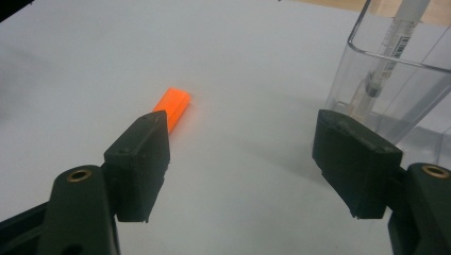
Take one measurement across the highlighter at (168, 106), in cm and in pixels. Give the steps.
True size: about 2.5 cm
Edges: (159, 100), (182, 114)
Size in the image = sqrt((182 - 159)^2 + (114 - 100)^2) = 27 px
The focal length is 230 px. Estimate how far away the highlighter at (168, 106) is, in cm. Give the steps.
Distance = focal length * true size / size in the image = 230 * 2.5 / 27 = 21.3 cm
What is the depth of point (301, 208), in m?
0.16
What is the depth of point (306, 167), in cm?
17.9
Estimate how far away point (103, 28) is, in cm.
32.1
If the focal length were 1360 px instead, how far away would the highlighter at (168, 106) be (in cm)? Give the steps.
Distance = focal length * true size / size in the image = 1360 * 2.5 / 27 = 125.9 cm
